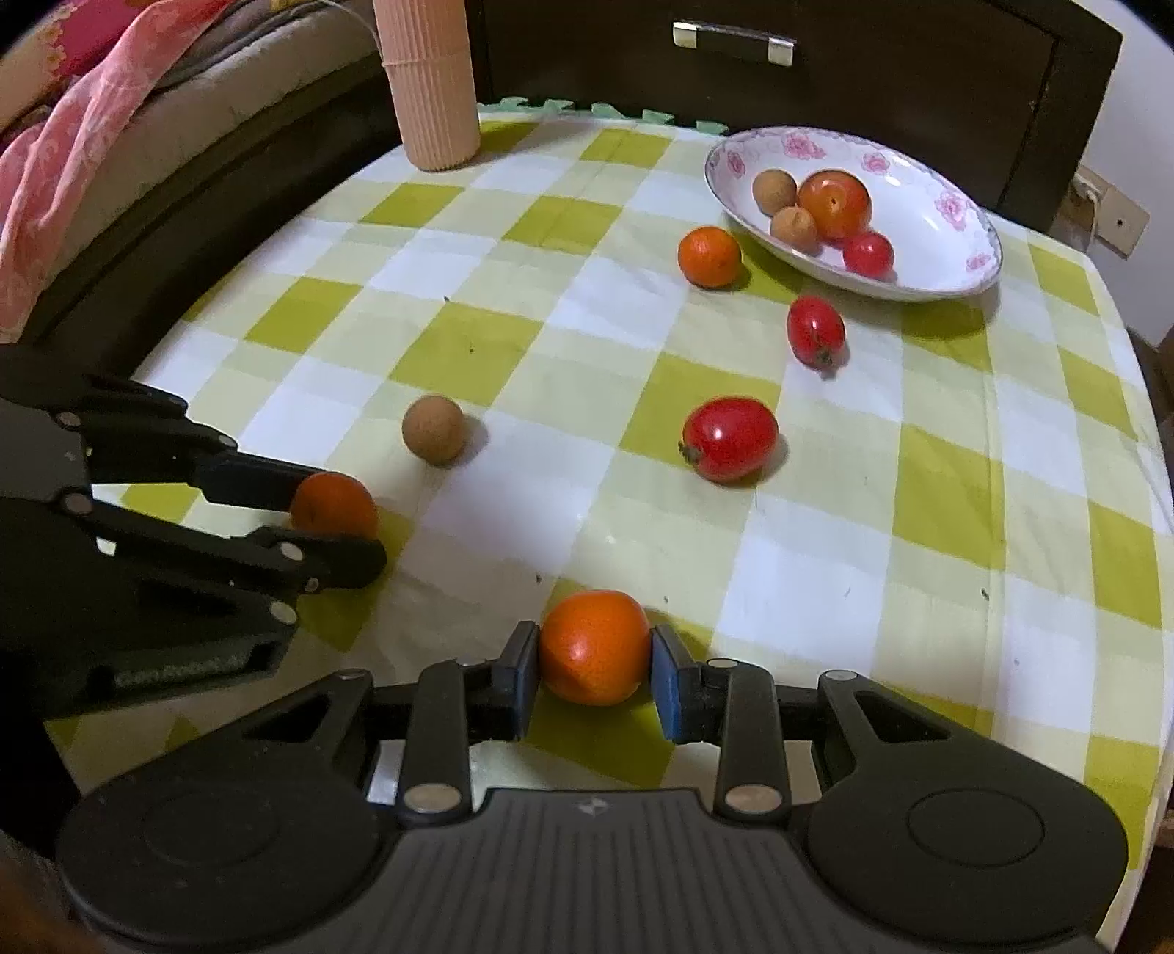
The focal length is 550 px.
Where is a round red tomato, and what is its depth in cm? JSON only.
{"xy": [727, 439], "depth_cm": 18.6}
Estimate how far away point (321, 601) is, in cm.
18.3
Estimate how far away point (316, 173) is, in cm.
34.3
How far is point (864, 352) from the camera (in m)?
0.23
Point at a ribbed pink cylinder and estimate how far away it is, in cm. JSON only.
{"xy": [446, 67], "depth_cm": 26.0}
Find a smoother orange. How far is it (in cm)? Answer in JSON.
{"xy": [593, 641], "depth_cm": 13.2}
